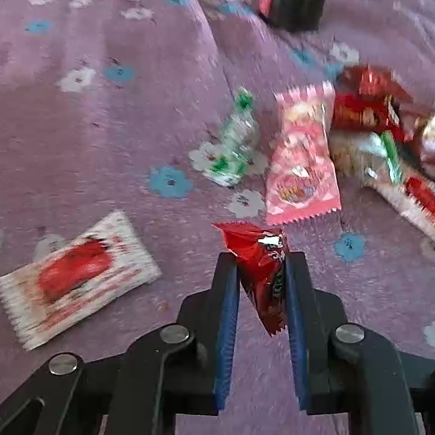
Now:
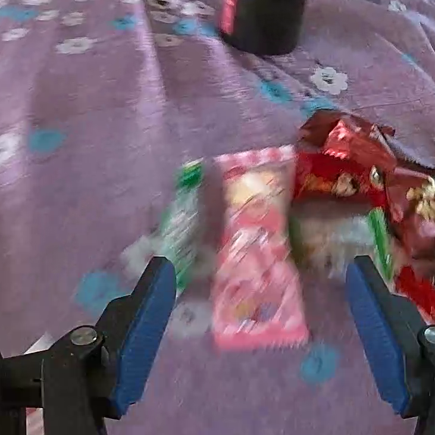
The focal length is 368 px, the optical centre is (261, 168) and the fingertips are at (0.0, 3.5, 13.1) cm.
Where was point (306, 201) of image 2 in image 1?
[337, 129]
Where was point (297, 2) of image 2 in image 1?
out of view
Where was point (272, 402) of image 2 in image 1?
[314, 273]
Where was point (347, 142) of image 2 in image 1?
[375, 83]
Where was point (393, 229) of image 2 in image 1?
[404, 147]
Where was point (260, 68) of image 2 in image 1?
[291, 40]
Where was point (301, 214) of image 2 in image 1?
[332, 133]
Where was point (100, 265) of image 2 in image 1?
[167, 163]
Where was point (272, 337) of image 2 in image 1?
[313, 208]
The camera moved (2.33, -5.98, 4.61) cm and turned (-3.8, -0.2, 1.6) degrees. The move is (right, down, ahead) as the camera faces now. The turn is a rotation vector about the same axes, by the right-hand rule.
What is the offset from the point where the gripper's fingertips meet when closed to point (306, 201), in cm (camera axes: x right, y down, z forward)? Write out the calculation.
In image 1: (337, 129)
Lens distortion: small
With the camera's turn undone = (337, 129) rotated by (3.8, 0.2, -1.6) degrees = (338, 102)
Parallax in y = 102 - 201 = -99 px
Pixels from centre = 102 - 168 = -66 px
Depth = (focal length * move down - pixels from centre * move ahead) / parallax = (368 * (-5.98) - (-66) * 4.61) / (-99) = (-2200.64 - (-304.26)) / (-99) = -1896.38 / (-99) = 19.2 cm
Right of the camera = (x - centre x) * depth / focal length = (306 - 261) * 19.2 / 368 = 2.3 cm
Down from the camera = (y - centre y) * depth / focal length = (201 - 168) * 19.2 / 368 = 1.7 cm
From the fingertips = (right, down, depth) - fingertips = (2.3, 1.7, 19.2) - (0.0, 3.5, 13.1) = (2.3, -1.8, 6.1) cm
If I closed now, would that point be between the fingertips? no
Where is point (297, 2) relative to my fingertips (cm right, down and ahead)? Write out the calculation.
In image 1: out of view, so can't triangulate
Depth: about 23.0 cm
Right of the camera: about 2.5 cm
Down from the camera: about -11.3 cm
From the fingertips = (right, down, depth) - fingertips = (2.5, -11.3, 23.0) - (0.0, 3.5, 13.1) = (2.5, -14.8, 9.9) cm
If I closed now, would that point be between the fingertips? no
